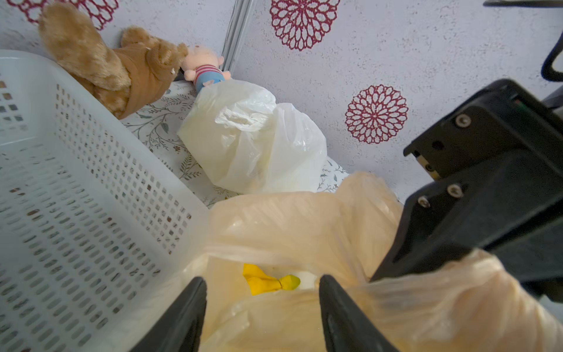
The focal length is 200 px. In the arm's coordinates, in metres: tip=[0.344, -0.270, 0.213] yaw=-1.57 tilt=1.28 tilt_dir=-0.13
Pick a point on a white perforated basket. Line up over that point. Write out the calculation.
White perforated basket: pixel (76, 182)
Where the gripper would land: (196, 343)
Error right in the image ≈ -0.206 m
Error up in the image ≈ 0.155 m
Image right, in the arm's axes = (cos(yaw), sin(yaw)) = (cos(-1.57), sin(-1.57)) = (0.001, -1.000)
Image up, in the arm's axes = (-sin(yaw), cos(yaw)) = (1.000, 0.001)
Move = error right × image right + error up × image up = -0.206 × (0.001, -1.000) + 0.155 × (1.000, 0.001) = (0.155, 0.206) m
Goal = tip + move = (0.344, -0.270) + (0.155, 0.206) = (0.499, -0.064) m
Distance to move = √(0.155² + 0.206²) = 0.258 m
Lined up already (within 0.02 m)? 0.258 ≥ 0.02, so no
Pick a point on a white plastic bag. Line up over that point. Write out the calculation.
White plastic bag: pixel (253, 136)
Where the gripper would land: (196, 343)
Error right in the image ≈ 0.014 m
Error up in the image ≈ 0.246 m
Image right, in the arm's axes = (cos(yaw), sin(yaw)) = (cos(-1.57), sin(-1.57)) = (0.001, -1.000)
Image up, in the arm's axes = (-sin(yaw), cos(yaw)) = (1.000, 0.001)
Move = error right × image right + error up × image up = 0.014 × (0.001, -1.000) + 0.246 × (1.000, 0.001) = (0.246, -0.014) m
Goal = tip + move = (0.344, -0.270) + (0.246, -0.014) = (0.590, -0.284) m
Distance to move = √(0.246² + (-0.014)²) = 0.246 m
Lined up already (within 0.02 m)? 0.246 ≥ 0.02, so no
